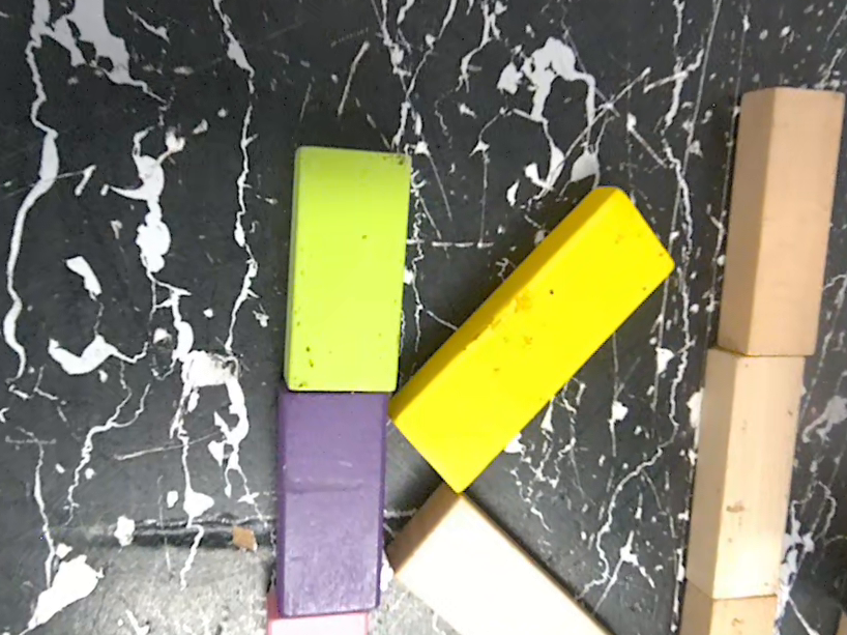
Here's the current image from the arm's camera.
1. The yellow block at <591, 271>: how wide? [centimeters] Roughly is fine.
Probably around 3 cm.
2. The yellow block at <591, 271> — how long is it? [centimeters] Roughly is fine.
Around 9 cm long.
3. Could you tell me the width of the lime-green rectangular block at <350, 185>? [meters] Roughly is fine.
Close to 0.03 m.
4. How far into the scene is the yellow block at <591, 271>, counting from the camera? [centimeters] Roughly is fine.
Looks like 20 cm.
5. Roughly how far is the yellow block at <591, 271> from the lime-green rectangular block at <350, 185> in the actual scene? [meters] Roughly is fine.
They're about 0.07 m apart.
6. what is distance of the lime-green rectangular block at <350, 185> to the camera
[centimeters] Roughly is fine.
Close to 18 cm.
